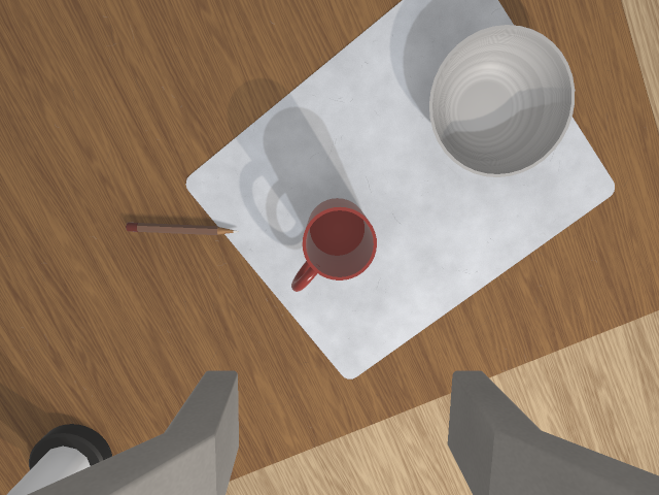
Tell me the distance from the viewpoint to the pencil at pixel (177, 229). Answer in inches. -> 18.2in from the camera.
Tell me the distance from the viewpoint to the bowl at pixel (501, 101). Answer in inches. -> 17.5in from the camera.
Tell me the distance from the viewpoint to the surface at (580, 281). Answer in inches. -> 19.2in from the camera.
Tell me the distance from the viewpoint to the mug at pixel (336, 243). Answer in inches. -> 18.6in from the camera.
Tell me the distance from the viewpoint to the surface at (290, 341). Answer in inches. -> 19.7in from the camera.
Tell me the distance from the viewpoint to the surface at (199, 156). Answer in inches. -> 18.1in from the camera.
